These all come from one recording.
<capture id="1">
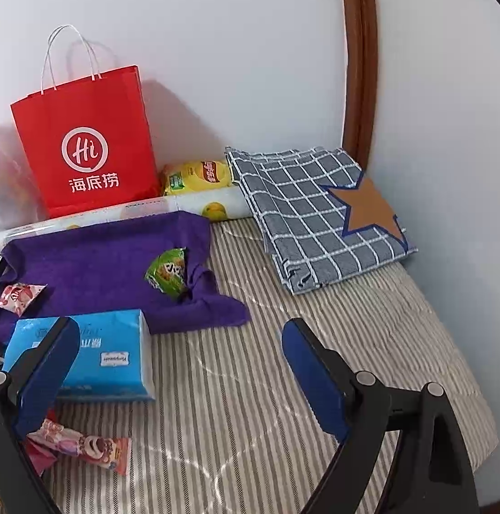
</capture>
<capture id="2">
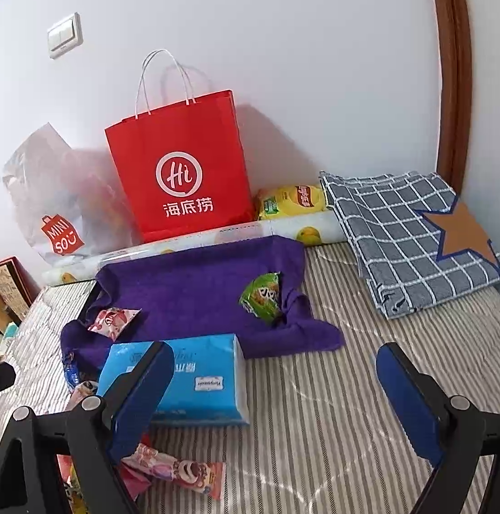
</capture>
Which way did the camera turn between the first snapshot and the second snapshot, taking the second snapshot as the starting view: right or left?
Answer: right
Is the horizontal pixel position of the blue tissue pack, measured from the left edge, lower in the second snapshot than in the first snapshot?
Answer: no
